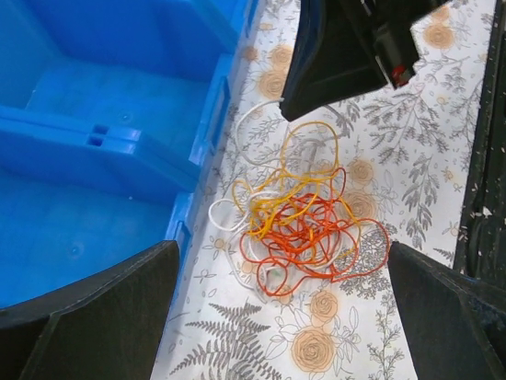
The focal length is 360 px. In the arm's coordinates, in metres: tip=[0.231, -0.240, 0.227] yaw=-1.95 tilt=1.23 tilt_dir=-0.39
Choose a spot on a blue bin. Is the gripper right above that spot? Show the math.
Blue bin: at (120, 73)
Where the gripper would land: (277, 302)
Error right in the picture ≈ -0.187 m
Error up in the picture ≈ 0.253 m
Picture right, in the arm's axes = (cos(yaw), sin(yaw)) = (cos(-1.95), sin(-1.95)) = (-0.370, -0.929)
Picture up, in the arm's axes = (-sin(yaw), cos(yaw)) = (0.929, -0.370)
Move = error right × picture right + error up × picture up = -0.187 × (-0.370, -0.929) + 0.253 × (0.929, -0.370) = (0.304, 0.080) m
Target = tip + move = (0.231, -0.240) + (0.304, 0.080) = (0.535, -0.160) m
Distance to move = √(0.304² + 0.080²) = 0.314 m
Lined up (within 0.02 m)? 0.314 ≥ 0.02, so no
